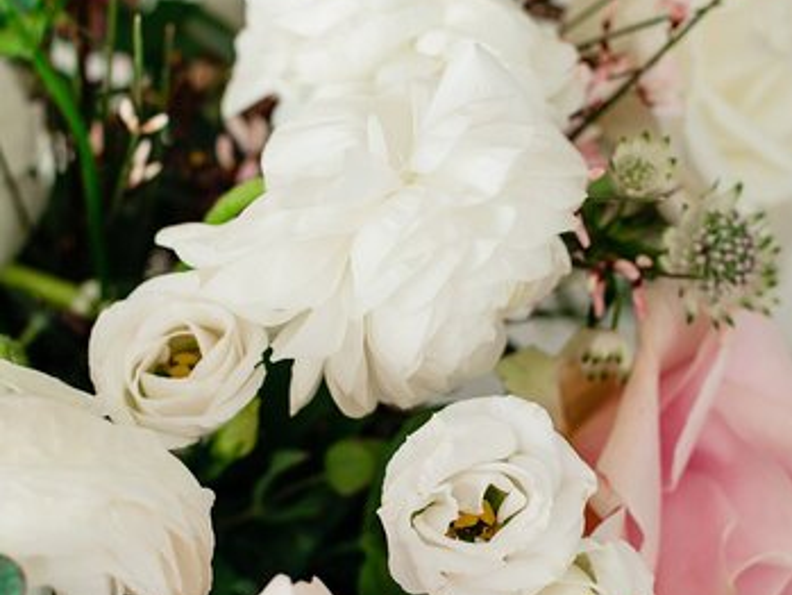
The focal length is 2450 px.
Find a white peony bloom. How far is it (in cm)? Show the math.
Location: (396, 232)
Edges: (259, 323), (554, 128)
Span in the image = √((554 - 259)² + (323 - 128)²) = 354 px
Actual span ≈ 6.6 cm
Depth = focal length × actual span / span in the image = 2450 × 6.6 / 354 = 45.7 cm
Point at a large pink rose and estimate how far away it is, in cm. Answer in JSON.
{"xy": [747, 539], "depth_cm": 50.2}
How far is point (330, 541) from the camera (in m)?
0.559
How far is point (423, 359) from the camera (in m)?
0.467
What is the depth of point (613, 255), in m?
0.514
